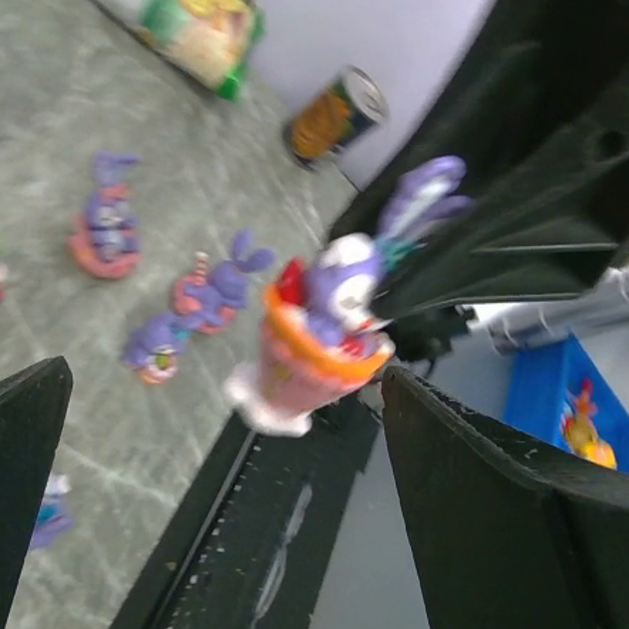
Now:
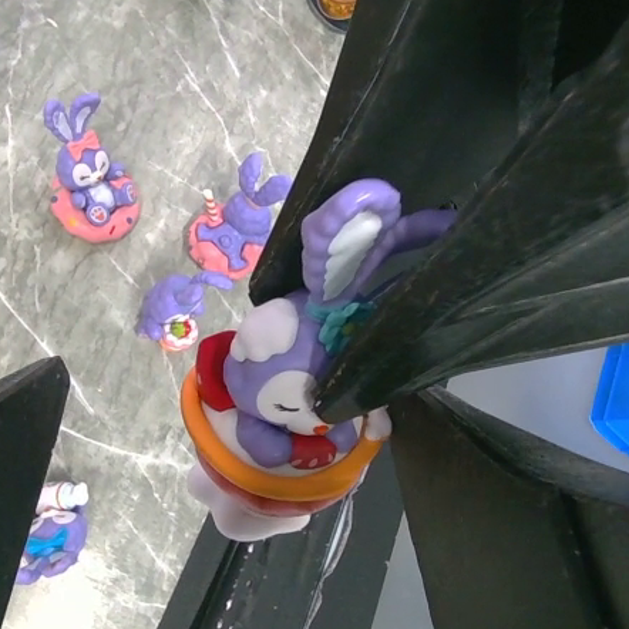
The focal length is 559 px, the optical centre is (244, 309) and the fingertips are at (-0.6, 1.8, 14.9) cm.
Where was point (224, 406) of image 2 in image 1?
[301, 302]
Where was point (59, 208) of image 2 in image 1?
[75, 241]
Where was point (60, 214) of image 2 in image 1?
[75, 246]
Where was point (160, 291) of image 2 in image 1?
[154, 322]
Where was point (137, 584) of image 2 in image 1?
[87, 595]
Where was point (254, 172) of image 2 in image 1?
[246, 243]
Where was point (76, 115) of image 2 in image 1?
[111, 168]
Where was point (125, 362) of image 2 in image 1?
[107, 384]
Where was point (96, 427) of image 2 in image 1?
[74, 436]
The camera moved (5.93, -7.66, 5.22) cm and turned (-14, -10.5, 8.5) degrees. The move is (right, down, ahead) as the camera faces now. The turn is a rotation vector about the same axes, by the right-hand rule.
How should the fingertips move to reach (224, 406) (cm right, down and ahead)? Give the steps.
In image 1: (301, 302)
Lens distortion: small
Corrected for the turn = (301, 302) rotated by (14, 10.5, -8.5) degrees = (399, 142)
Shift in y = 142 - 406 = -264 px
Pixels from centre = 142 - 309 = -167 px
Depth = (focal length · move down - pixels from centre · move ahead) / shift = (559 · (-7.66) - (-167) · 5.22) / (-264) = (-4281.94 - (-871.74)) / (-264) = -3410.2 / (-264) = 12.9 cm
Right of the camera = (x - centre x) · depth / focal length = (224 - 244) · 12.9 / 559 = -0.5 cm
Down from the camera = (y - centre y) · depth / focal length = (406 - 309) · 12.9 / 559 = 2.2 cm
Offset = (right, down, depth) - fingertips = (-0.5, 2.2, 12.9) - (-0.6, 1.8, 14.9) = (0.1, 0.4, -2.0) cm
Would closing now pinch that exact spot? maybe
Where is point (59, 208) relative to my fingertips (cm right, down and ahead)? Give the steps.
In image 1: (75, 241)
Lens distortion: small
Corrected for the turn = (75, 241) rotated by (14, 10.5, -8.5) degrees = (157, 120)
Shift in x = 157 - 59 = 98 px
Pixels from centre = 157 - 244 = -87 px
Depth = (focal length · move right - pixels from centre · move ahead) / shift = (559 · 5.93 - (-87) · 5.22) / 98 = (3314.87 - (-454.14)) / 98 = 3769.01 / 98 = 38.5 cm
Right of the camera = (x - centre x) · depth / focal length = (59 - 244) · 38.5 / 559 = -12.7 cm
Down from the camera = (y - centre y) · depth / focal length = (208 - 309) · 38.5 / 559 = -7.0 cm
Offset = (right, down, depth) - fingertips = (-12.7, -7.0, 38.5) - (-0.6, 1.8, 14.9) = (-12.1, -8.8, 23.6) cm
Would closing now pinch that exact spot? no
